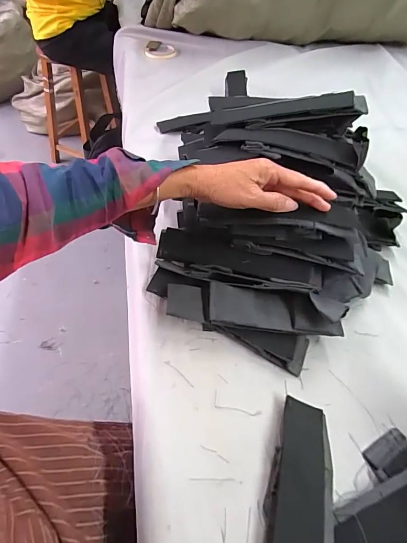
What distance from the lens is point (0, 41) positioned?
1.698 m

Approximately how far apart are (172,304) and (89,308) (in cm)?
90.6

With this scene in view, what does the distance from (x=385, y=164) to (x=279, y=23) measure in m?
0.512

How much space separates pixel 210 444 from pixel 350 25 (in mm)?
1054

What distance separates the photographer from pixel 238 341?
45.7 cm

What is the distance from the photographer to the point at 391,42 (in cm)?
98.5

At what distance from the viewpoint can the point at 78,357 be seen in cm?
116.2

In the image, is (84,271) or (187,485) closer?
(187,485)

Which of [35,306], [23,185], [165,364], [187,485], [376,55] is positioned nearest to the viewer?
[23,185]

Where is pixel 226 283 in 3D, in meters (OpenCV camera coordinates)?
(0.022, 0.008, 0.448)

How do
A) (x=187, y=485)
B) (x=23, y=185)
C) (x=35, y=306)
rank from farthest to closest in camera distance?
(x=35, y=306) > (x=187, y=485) > (x=23, y=185)

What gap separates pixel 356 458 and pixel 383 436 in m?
0.038

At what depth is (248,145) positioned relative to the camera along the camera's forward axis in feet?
1.520

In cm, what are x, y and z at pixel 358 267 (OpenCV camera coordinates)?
(16.9, -1.3, 44.1)

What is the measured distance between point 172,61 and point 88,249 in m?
0.796

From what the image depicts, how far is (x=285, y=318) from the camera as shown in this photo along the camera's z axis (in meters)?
0.445

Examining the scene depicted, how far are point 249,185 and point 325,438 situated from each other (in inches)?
10.00

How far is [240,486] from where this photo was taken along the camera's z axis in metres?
0.385

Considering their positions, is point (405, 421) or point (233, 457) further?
point (405, 421)

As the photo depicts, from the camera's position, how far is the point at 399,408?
446 millimetres

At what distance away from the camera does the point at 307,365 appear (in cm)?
45.3

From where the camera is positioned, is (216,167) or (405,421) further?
(405,421)

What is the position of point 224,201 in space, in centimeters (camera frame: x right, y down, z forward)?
(2.0, -8.0, 38.2)
